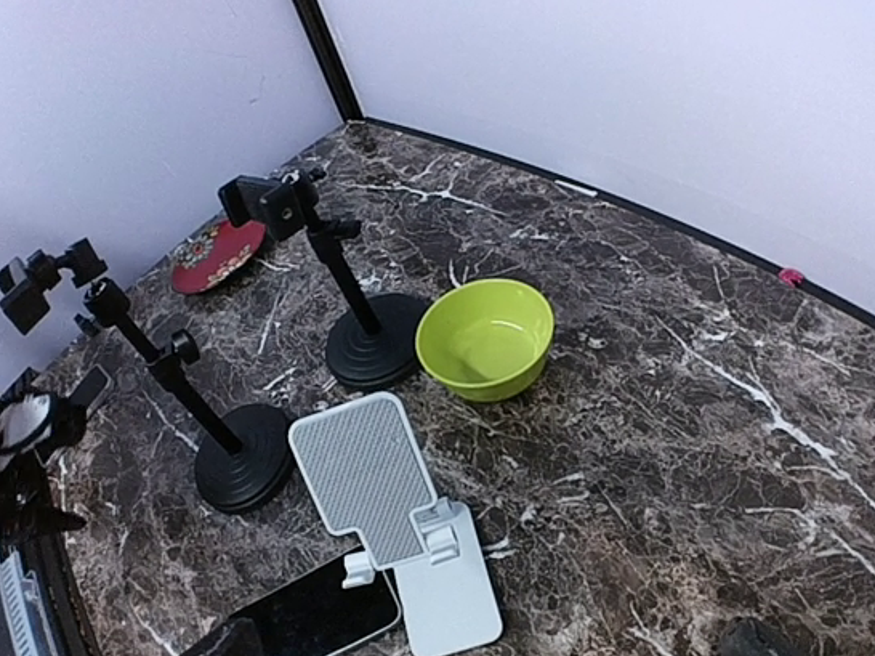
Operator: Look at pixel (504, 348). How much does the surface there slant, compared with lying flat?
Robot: approximately 11°
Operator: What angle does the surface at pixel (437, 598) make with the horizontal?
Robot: approximately 1°
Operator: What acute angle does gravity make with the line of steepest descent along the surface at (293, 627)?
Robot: approximately 87°
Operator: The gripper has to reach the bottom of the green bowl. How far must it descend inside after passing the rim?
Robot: approximately 40 mm
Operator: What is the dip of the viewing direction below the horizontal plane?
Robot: approximately 45°
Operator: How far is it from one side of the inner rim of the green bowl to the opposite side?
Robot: approximately 106 mm
